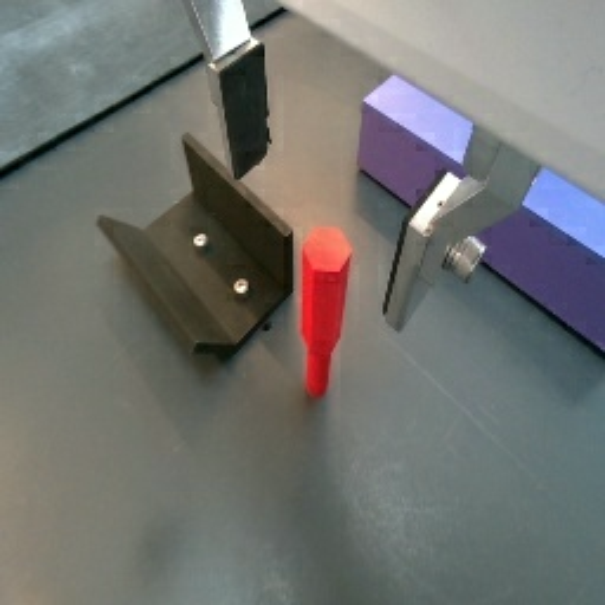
the spot at (176, 244) camera distance = 0.296 meters
the spot at (365, 261) camera distance = 0.295 meters
the spot at (76, 105) camera distance = 0.373 meters
the spot at (563, 244) camera distance = 0.238 meters
the spot at (211, 50) camera distance = 0.153 meters
